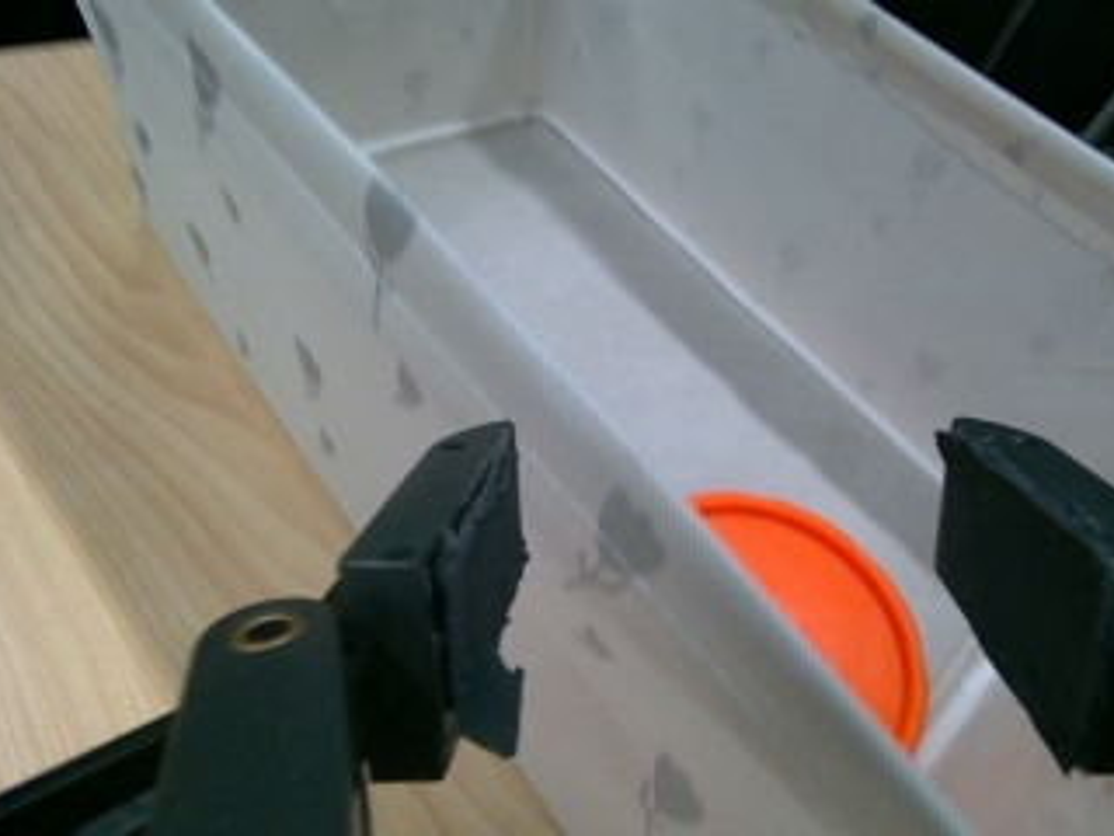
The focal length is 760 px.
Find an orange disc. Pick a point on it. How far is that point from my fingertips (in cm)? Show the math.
Where the fingertips would meet: pixel (727, 461), depth ≈ 11.2 cm
Orange disc: pixel (826, 604), depth ≈ 35.7 cm
Ahead = object depth - fingertip depth = 35.7 - 11.2 = 24.5 cm
Right of the fingertips ≈ 6.6 cm
Down from the fingertips ≈ 8.2 cm
Total distance = √(ahead² + right² + down²) = √(24.5² + 6.6² + 8.2²) = 26.7 cm
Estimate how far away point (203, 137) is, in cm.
23.6
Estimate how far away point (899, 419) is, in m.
0.441
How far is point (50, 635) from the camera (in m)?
0.274
